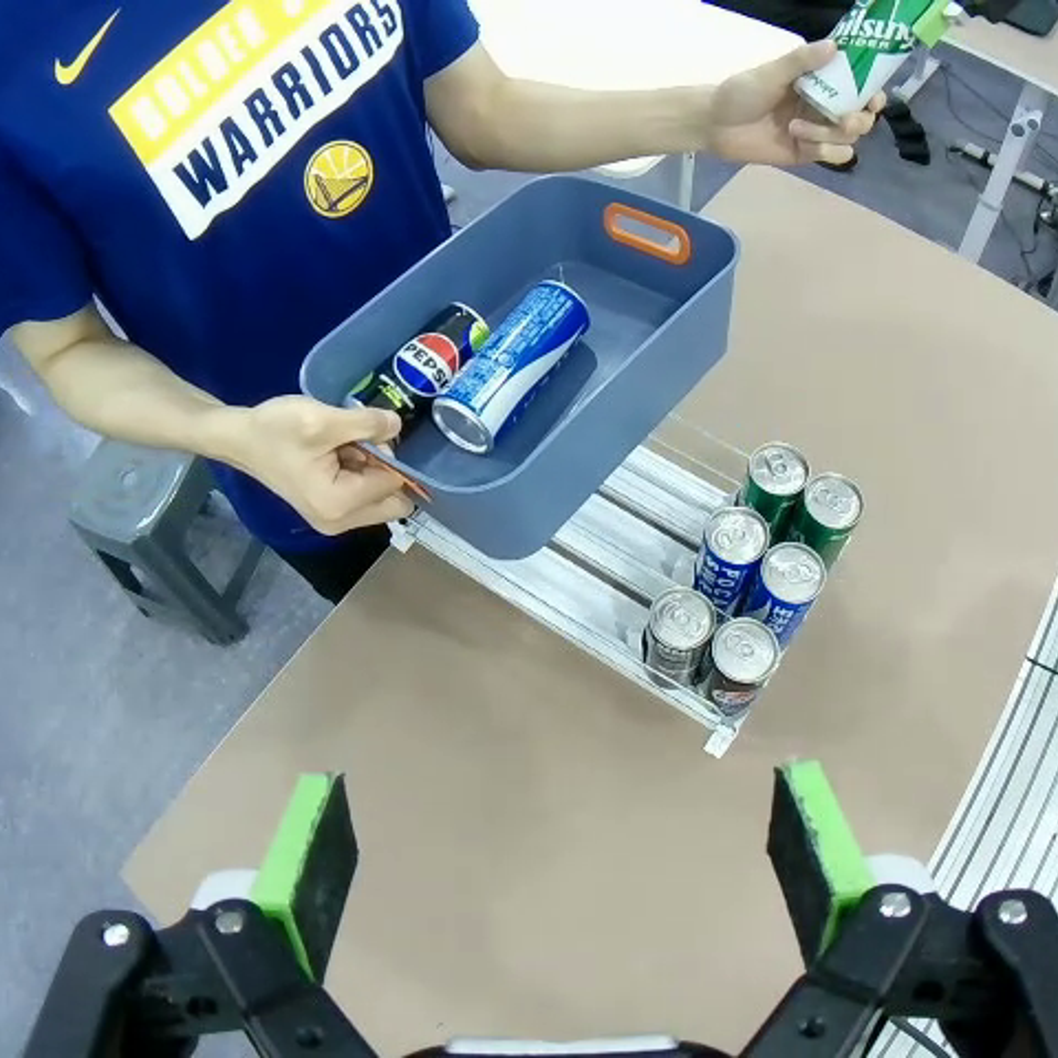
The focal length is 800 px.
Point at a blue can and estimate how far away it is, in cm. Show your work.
Position in the image: (519, 364)
Edge pixels: (450, 440), (572, 289)
Span in the image = √((572 - 450)² + (440 - 289)²) = 194 px
True span ≈ 13.9 cm
Depth = focal length · true span / span in the image = 800 · 13.9 / 194 = 57.3 cm
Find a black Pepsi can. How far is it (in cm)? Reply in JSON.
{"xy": [433, 355], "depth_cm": 53.9}
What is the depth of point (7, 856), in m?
1.413
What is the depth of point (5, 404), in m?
2.026
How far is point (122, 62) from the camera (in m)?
0.390
